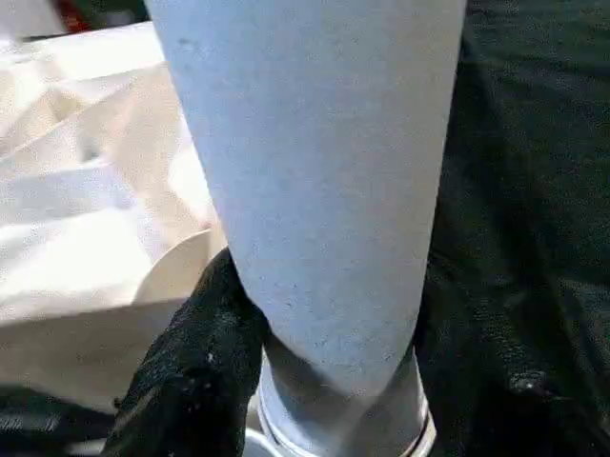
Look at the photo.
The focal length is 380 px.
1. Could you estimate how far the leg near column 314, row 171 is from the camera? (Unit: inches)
It's 2.0 in away.
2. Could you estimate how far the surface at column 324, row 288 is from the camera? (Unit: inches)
It's 2.6 in away.
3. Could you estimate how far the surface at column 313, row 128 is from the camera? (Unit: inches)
It's 1.9 in away.
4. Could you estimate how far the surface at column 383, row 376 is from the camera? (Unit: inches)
It's 3.3 in away.
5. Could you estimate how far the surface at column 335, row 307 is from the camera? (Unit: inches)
It's 2.7 in away.
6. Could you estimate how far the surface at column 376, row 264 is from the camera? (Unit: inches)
It's 2.5 in away.
